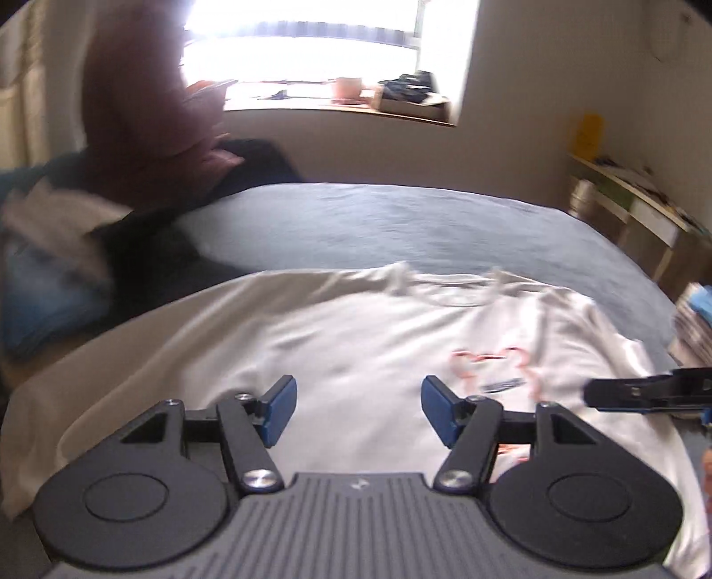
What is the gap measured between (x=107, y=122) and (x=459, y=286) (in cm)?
74.3

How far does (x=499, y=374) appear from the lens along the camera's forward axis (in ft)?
1.180

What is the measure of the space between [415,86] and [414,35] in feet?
1.873

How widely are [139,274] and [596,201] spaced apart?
1779mm

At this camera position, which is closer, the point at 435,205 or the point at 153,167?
the point at 153,167

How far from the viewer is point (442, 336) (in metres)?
0.401

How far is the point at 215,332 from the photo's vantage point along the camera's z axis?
34.0 cm

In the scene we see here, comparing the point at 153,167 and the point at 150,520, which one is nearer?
the point at 150,520

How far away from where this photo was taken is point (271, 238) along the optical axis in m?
0.566

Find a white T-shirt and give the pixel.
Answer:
(356, 339)

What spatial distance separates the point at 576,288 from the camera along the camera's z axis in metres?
0.547

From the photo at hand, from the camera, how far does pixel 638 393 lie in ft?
0.540

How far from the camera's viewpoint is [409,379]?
34.4cm

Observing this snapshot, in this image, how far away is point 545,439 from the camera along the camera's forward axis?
69 mm

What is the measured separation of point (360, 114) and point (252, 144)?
660 mm

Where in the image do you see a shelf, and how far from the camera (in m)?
(637, 209), 1.035 m

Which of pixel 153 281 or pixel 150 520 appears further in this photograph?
pixel 153 281

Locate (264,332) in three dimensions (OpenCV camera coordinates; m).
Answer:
(-0.107, 0.031, 0.367)

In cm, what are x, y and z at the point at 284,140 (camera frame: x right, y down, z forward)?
(-33.1, -73.0, 132.2)
